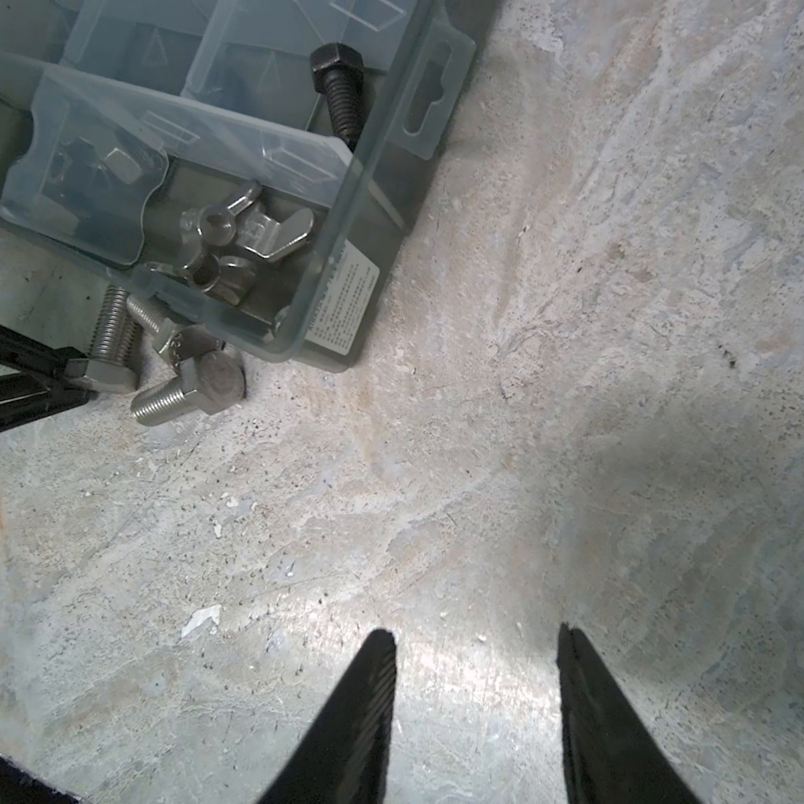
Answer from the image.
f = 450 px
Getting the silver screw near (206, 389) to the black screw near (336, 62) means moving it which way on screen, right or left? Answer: Right
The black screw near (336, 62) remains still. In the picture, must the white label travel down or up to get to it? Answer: Up
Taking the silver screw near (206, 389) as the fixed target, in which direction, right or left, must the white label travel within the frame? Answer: Left
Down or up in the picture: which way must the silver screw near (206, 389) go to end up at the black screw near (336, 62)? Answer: Up
